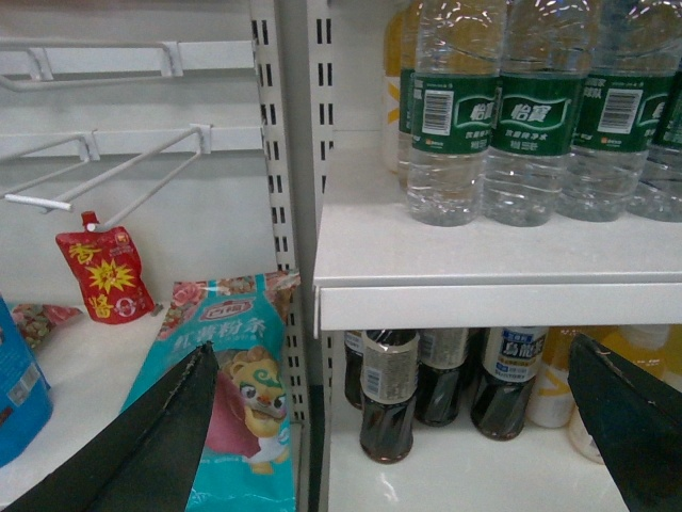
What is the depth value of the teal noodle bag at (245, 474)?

390 millimeters.

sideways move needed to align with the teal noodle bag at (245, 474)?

Left 102 millimeters.

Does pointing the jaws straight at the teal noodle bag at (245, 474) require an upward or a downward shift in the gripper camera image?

Down.

